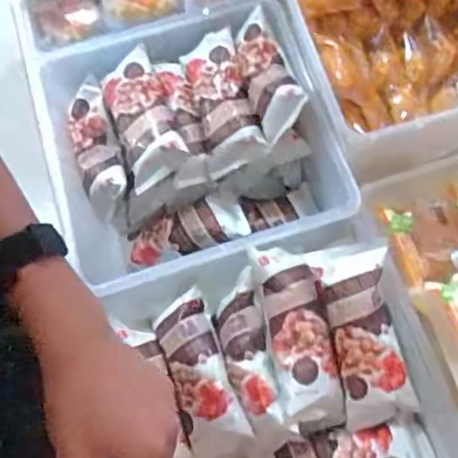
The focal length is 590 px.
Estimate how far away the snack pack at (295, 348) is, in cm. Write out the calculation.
Edge pixels: (281, 249), (319, 426)
Real size ≈ 17.0 cm
Apparent size = √((319 - 281)² + (426 - 249)²) = 181 px
Depth = focal length · real size / apparent size = 590 · 17.0 / 181 = 55.4 cm
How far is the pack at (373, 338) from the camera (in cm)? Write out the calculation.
Edge pixels: (347, 255), (383, 423)
Real size ≈ 15.8 cm
Apparent size = √((383 - 347)² + (423 - 255)²) = 172 px
Depth = focal length · real size / apparent size = 590 · 15.8 / 172 = 54.2 cm
